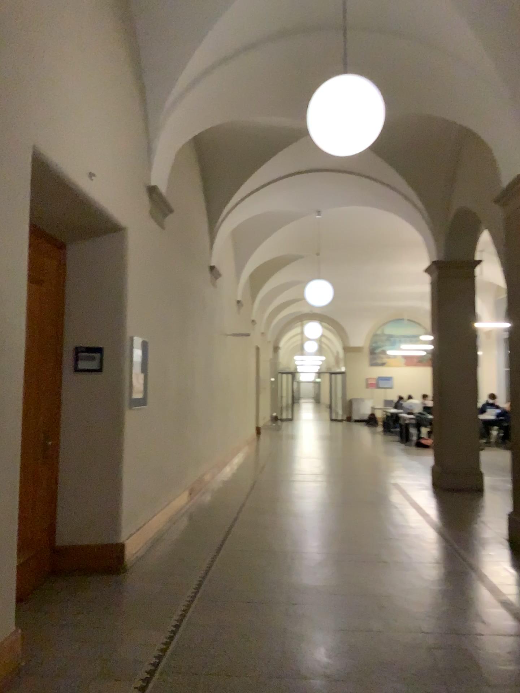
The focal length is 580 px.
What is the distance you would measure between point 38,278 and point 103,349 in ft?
2.45

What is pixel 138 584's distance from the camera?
4043 millimetres

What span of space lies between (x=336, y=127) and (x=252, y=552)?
3.31m

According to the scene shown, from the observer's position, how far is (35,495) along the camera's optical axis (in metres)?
4.09

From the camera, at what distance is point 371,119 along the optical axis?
373 centimetres

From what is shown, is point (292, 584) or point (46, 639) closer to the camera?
point (46, 639)

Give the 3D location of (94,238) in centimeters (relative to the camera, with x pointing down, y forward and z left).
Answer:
(-80, 464, 131)

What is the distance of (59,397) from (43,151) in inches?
79.4

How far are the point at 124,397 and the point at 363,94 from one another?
2.83 meters

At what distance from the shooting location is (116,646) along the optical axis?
3.10 m

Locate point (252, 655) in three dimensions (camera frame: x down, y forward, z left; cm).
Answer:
(165, 303, 4)

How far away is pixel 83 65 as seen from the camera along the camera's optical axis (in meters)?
3.88

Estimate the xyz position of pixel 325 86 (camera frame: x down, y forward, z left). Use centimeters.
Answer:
(-156, 359, -41)

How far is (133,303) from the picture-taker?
16.0ft

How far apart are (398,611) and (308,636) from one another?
67 cm

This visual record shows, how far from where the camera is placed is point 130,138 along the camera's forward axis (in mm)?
4926

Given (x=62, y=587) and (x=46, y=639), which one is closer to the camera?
(x=46, y=639)

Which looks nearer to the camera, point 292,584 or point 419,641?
point 419,641

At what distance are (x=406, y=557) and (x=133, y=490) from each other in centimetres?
227

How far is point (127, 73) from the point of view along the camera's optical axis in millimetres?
4949

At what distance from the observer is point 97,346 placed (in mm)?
4590
